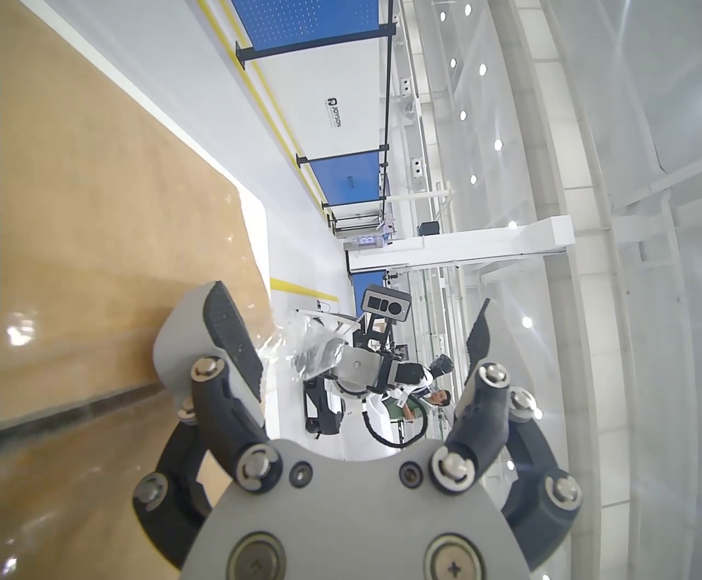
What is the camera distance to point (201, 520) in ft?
0.205

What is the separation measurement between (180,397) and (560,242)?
485.4 centimetres

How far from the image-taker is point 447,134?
610.5 centimetres

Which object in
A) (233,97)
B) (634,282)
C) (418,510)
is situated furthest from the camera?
(634,282)

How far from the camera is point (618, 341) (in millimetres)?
3785

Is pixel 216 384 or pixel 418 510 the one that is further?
pixel 216 384

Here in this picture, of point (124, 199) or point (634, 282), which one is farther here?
point (634, 282)

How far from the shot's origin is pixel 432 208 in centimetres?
624.1

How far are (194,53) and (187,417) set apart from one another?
210.1cm

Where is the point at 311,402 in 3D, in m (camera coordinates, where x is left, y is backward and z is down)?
(0.461, -2.665, 1.145)

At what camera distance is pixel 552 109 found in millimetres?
3848

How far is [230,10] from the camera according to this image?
1499 millimetres

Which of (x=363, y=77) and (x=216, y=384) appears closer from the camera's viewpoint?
(x=216, y=384)

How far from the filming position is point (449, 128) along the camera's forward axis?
6099 mm

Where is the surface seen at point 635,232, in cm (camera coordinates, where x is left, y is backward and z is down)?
(-405.9, -352.2, -85.0)

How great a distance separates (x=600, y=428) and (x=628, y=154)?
160.66 inches

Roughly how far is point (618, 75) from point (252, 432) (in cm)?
566.7

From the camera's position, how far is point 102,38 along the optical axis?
0.878 m

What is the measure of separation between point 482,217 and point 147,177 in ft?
21.393

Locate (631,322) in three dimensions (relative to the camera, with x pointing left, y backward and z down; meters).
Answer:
(-4.163, -3.694, 0.474)

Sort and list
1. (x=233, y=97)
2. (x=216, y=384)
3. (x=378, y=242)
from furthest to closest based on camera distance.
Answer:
1. (x=378, y=242)
2. (x=233, y=97)
3. (x=216, y=384)

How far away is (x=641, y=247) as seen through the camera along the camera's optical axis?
3.458 metres

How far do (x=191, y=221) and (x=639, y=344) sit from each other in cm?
558.6
